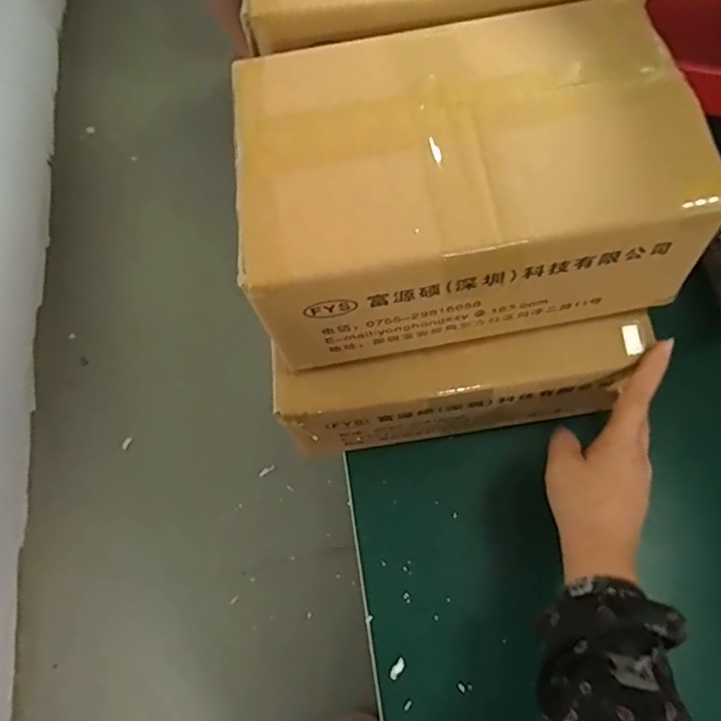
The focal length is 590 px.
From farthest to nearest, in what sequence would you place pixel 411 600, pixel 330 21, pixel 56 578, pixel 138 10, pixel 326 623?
1. pixel 138 10
2. pixel 56 578
3. pixel 326 623
4. pixel 411 600
5. pixel 330 21

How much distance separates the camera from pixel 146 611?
1.204m

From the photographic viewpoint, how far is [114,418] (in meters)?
1.353

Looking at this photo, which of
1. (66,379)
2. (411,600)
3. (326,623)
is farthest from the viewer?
(66,379)

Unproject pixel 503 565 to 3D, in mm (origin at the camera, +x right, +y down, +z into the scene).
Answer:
(108, 153, 433)

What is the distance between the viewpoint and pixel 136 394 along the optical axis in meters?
1.361

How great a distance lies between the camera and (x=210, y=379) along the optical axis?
4.389 ft

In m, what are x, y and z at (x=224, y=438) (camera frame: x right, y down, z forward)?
(-0.292, 0.169, 1.311)

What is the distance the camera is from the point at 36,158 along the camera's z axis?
1631 mm

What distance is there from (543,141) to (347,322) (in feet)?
0.483

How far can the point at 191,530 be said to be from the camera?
1.267 meters

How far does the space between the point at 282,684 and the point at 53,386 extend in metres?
0.849

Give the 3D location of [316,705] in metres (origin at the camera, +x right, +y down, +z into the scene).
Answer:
(-0.073, 0.601, 1.038)

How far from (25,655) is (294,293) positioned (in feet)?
3.978

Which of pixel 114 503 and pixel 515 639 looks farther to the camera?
pixel 114 503

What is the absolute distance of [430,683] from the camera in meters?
0.414

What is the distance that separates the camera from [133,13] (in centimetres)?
168.8

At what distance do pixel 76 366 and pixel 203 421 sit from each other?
0.385 m

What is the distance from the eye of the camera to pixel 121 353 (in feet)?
4.681

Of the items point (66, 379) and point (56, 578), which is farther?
point (66, 379)

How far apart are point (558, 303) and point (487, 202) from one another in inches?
3.48

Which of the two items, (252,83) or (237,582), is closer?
(252,83)

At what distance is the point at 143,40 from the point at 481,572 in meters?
1.760
